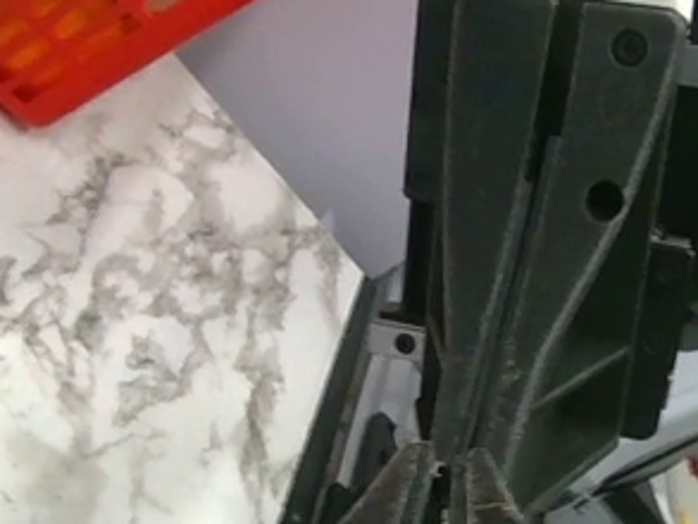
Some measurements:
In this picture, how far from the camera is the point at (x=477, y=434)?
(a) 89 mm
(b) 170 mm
b
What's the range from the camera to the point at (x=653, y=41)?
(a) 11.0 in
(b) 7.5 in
b
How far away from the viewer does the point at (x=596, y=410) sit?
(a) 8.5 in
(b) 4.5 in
a
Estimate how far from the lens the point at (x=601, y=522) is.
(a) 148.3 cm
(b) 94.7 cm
b
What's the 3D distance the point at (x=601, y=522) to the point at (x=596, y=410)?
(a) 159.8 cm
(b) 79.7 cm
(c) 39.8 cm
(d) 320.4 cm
b
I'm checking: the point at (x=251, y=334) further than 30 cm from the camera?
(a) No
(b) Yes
b
